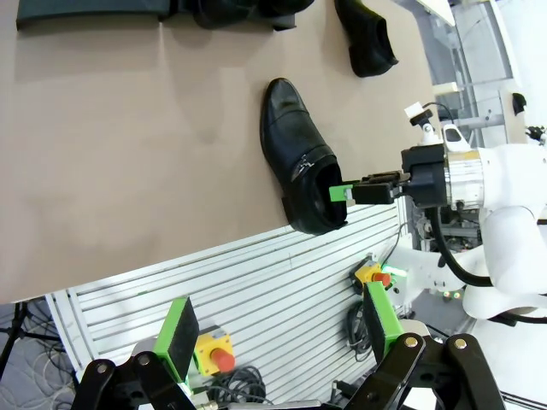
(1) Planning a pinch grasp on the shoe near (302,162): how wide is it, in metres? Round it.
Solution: approximately 0.10 m
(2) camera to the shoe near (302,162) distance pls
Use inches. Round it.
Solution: approximately 19 in
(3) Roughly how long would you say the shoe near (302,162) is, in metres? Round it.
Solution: approximately 0.27 m
